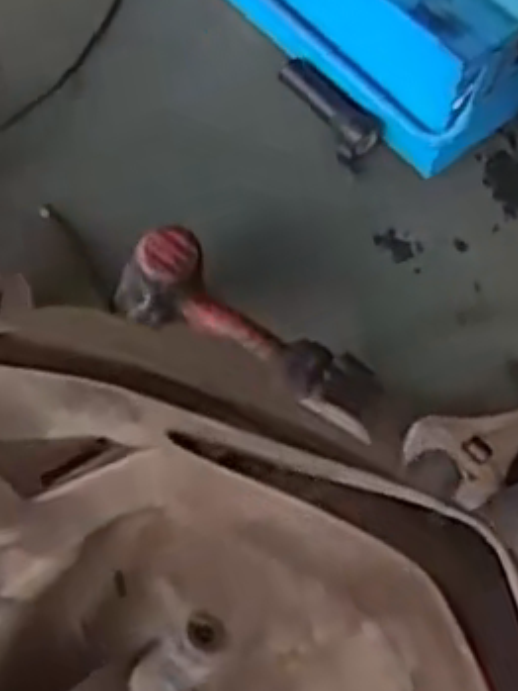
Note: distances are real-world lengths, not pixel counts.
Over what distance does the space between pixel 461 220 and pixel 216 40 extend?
371 mm

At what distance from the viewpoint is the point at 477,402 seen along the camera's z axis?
1.169 metres

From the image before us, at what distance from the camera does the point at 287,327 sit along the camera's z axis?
118.3cm

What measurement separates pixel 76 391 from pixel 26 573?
8.9cm

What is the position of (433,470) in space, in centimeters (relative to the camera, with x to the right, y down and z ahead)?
(16.5, 11.7, 112.9)

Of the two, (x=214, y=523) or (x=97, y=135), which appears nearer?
(x=214, y=523)

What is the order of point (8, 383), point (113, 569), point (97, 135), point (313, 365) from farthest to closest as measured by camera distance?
1. point (97, 135)
2. point (313, 365)
3. point (8, 383)
4. point (113, 569)

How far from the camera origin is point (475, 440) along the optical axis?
45.08 inches

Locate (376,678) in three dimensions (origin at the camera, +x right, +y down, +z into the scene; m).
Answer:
(0.031, 0.089, 0.321)

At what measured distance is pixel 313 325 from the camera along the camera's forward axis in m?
1.186

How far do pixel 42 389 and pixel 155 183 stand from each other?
986 millimetres

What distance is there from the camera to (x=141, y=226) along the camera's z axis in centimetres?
132.2

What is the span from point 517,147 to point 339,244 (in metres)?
0.233

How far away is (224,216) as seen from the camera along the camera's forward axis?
1.318 metres

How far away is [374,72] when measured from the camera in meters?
1.270

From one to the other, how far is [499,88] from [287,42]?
0.250 meters

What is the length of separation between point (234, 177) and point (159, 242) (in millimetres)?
333

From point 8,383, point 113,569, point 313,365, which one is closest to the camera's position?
point 113,569

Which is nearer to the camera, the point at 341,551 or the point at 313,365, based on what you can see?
the point at 341,551

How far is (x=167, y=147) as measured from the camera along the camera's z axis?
1340 millimetres

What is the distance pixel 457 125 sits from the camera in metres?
1.195

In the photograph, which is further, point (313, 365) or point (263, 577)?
point (313, 365)

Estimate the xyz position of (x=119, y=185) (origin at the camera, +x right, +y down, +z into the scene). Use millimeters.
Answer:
(-162, -187, 1320)
